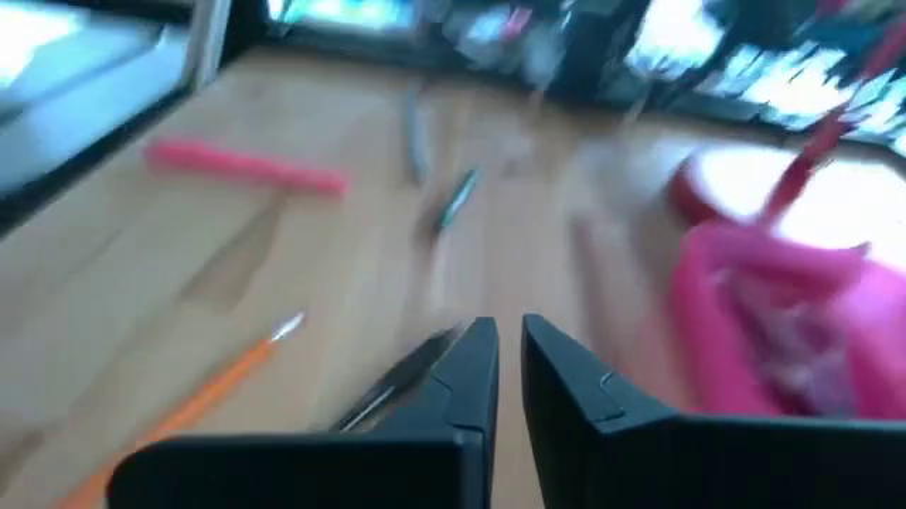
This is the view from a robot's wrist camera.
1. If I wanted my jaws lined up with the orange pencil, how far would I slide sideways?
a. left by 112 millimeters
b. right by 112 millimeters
a. left by 112 millimeters
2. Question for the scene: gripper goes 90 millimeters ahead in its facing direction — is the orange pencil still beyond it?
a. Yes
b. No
b. No
